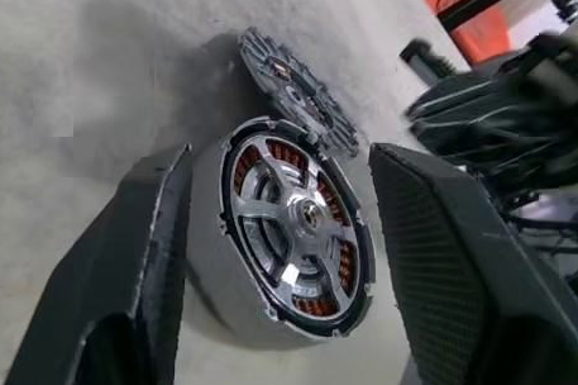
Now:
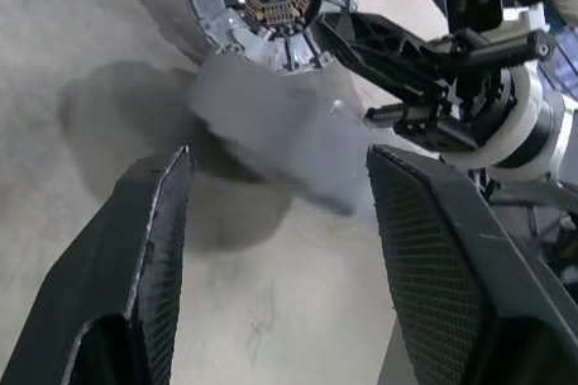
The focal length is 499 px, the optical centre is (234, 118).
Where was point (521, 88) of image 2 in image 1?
moved
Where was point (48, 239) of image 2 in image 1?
hidden
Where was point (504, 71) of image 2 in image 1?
moved
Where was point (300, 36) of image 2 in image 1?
moved
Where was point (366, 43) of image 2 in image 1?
moved
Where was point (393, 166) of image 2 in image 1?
on the gripper
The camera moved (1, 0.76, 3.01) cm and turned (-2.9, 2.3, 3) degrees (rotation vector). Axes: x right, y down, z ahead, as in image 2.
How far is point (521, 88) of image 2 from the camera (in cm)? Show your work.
Same point in image 1: it moved, so can't triangulate
Depth by eye ≈ 24.9 cm
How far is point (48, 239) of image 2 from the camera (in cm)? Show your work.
Same point in image 1: hidden, so can't triangulate
Depth by eye ≈ 13.0 cm
